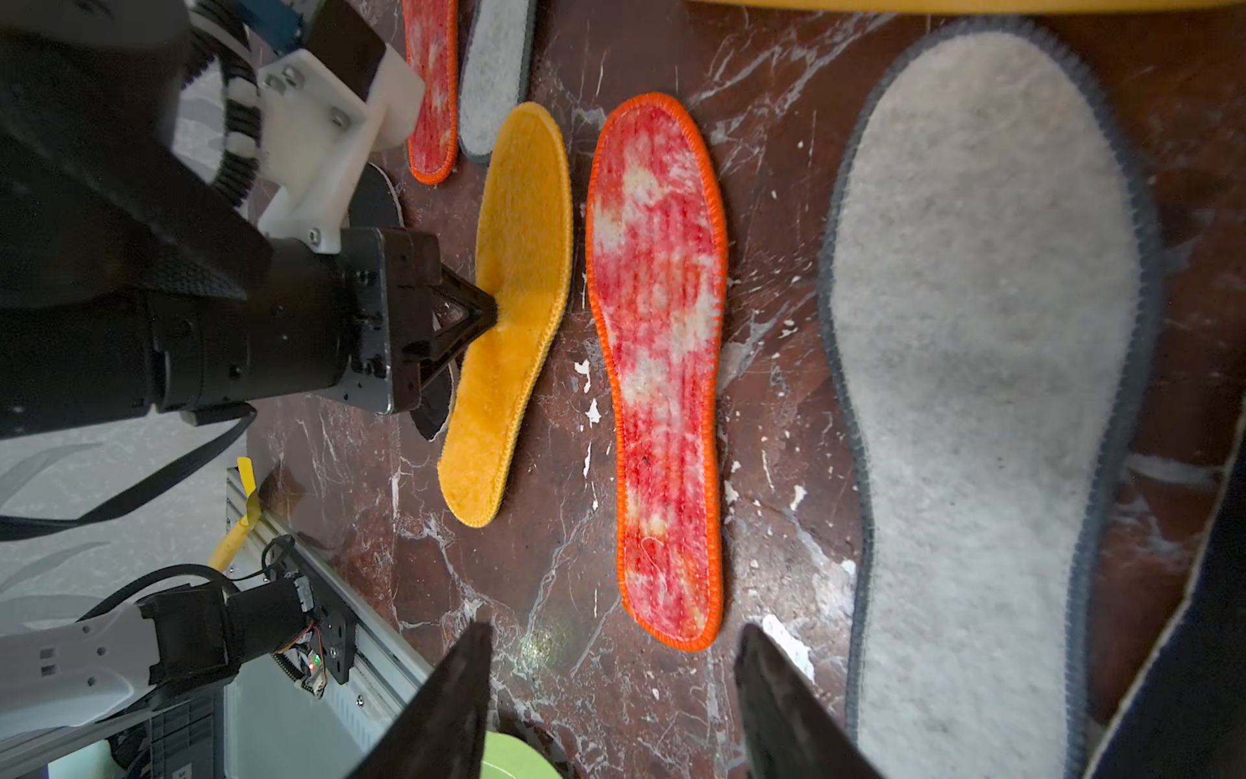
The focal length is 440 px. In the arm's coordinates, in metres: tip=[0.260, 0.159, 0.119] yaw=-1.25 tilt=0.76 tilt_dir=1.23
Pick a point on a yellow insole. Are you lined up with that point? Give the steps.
Yellow insole: pixel (525, 206)
Going straight down, the gripper lands at: (769, 515)
Gap right in the image ~ -0.131 m
Gap up in the image ~ 0.142 m
Image right, in the arm's axes = (cos(yaw), sin(yaw)) = (cos(-1.25), sin(-1.25)) = (0.315, -0.949)
Image up, in the arm's axes = (-sin(yaw), cos(yaw)) = (0.949, 0.315)
Move = gap right * image right + gap up * image up = -0.131 * (0.315, -0.949) + 0.142 * (0.949, 0.315) = (0.093, 0.169) m
Target = tip + move = (0.260, 0.159) + (0.093, 0.169) = (0.353, 0.328) m
Length of the move = sqrt(0.093**2 + 0.169**2) = 0.193 m
Lined up (within 0.02 m)? 0.193 >= 0.02, so no
